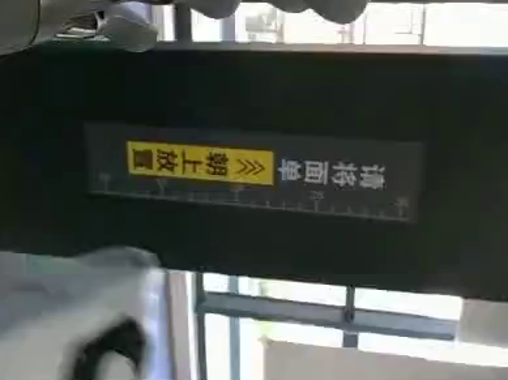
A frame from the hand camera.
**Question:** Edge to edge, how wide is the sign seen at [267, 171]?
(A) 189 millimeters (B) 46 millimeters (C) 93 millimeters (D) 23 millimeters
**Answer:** (B) 46 millimeters

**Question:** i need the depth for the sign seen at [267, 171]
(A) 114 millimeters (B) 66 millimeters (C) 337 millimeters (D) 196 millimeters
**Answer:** (C) 337 millimeters

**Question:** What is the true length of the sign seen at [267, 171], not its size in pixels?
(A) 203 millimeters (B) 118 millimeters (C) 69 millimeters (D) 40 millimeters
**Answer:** (A) 203 millimeters

